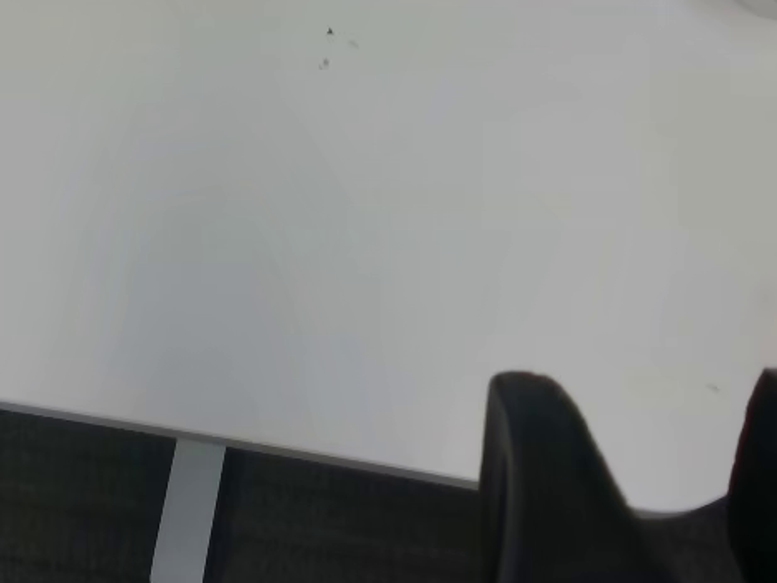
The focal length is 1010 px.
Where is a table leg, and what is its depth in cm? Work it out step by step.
Position in the image: (183, 535)
Edge pixels: (163, 512), (212, 520)
Apparent span = √((212 - 163)² + (520 - 512)²) = 50 px
True span ≈ 6.6 cm
Distance from the camera = focal length × true span / apparent span = 1010 × 6.6 / 50 = 133.3 cm
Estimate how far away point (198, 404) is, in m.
0.482
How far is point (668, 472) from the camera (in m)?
0.466
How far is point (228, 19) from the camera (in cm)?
57.8
